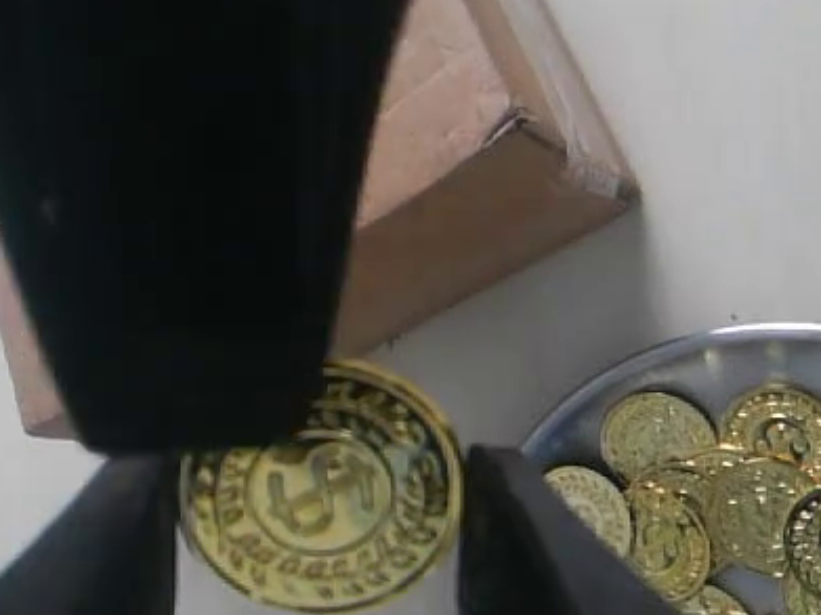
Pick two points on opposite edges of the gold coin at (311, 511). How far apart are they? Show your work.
Physical size ≈ 3.2 cm
Edge pixels: (219, 572), (446, 425)
Size in pixels = √((446 - 219)² + (572 - 425)²) = 270 px
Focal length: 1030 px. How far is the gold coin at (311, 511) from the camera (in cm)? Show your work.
Depth = focal length · physical size / size in pixels = 1030 · 3.2 / 270 = 12.2 cm
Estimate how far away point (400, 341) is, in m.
0.39
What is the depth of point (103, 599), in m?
0.08
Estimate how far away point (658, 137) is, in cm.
34.2
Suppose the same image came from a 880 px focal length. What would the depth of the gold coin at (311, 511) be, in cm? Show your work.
Depth = focal length · physical size / size in pixels = 880 · 3.2 / 270 = 10.4 cm
